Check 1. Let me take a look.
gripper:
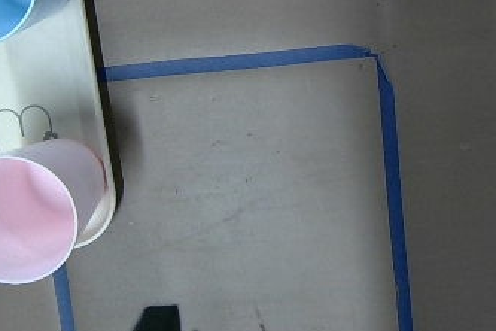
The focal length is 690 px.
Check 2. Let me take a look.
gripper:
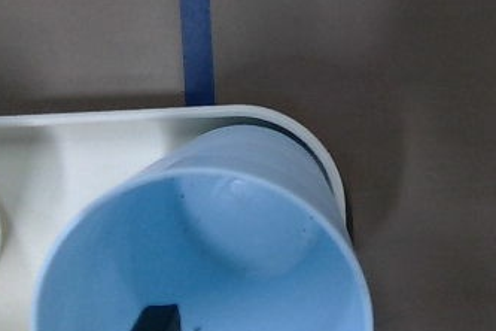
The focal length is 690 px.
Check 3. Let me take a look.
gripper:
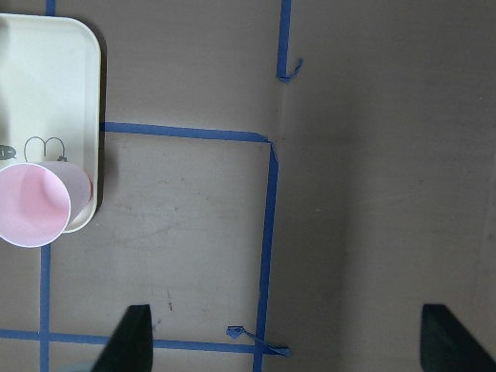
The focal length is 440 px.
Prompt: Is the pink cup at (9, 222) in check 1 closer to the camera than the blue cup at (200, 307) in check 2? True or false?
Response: False.

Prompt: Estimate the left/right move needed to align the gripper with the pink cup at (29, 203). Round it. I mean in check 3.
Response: Left: 24 cm.

